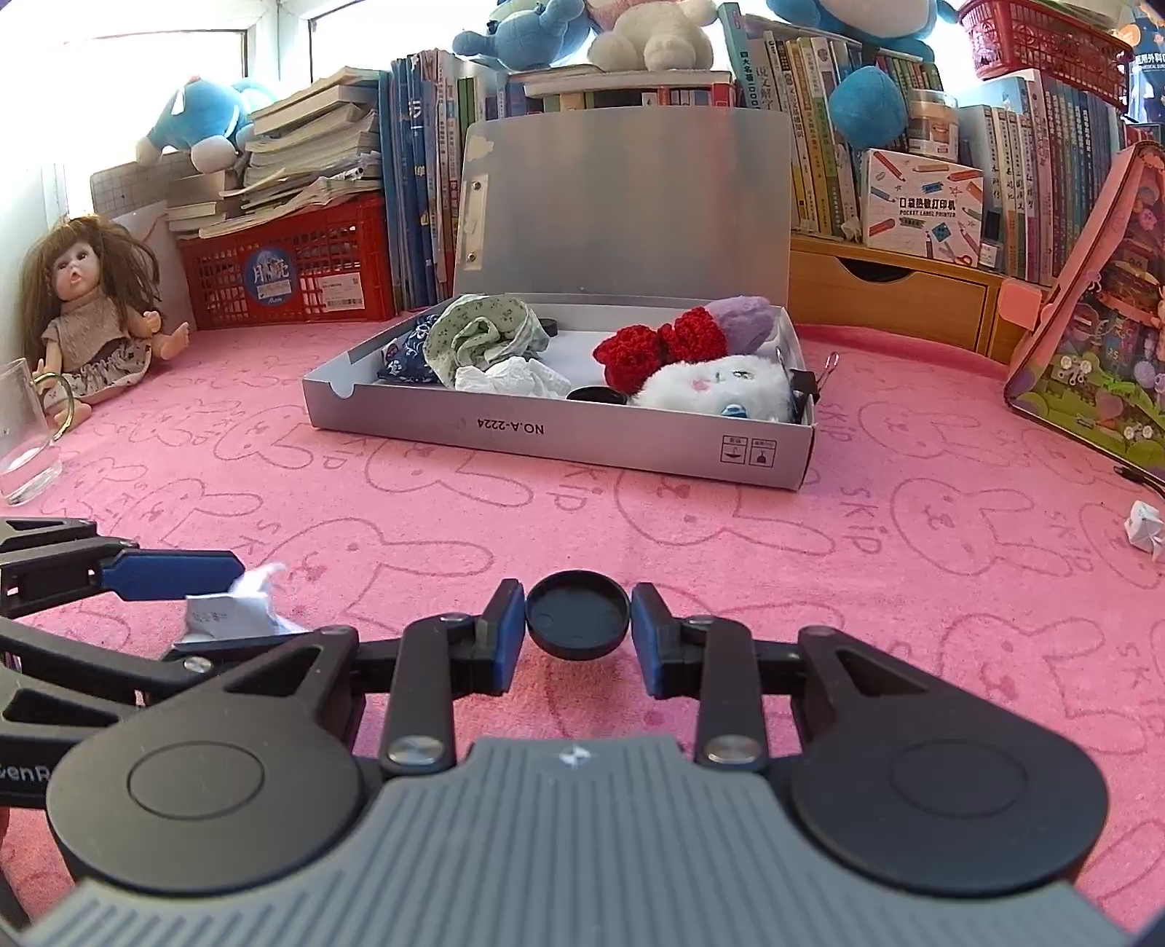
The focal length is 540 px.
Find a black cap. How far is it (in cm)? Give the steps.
Pixel: (579, 613)
Edge pixels: (577, 570), (577, 661)
Span in the image = 661 − 570 = 91 px
Physical span ≈ 2.7 cm
Depth = focal length × physical span ÷ span in the image = 540 × 2.7 ÷ 91 = 16.0 cm
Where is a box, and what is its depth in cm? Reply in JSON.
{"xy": [561, 436], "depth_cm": 27.2}
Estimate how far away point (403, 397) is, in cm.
28.8
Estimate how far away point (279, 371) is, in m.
0.436
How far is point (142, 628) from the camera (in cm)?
17.3
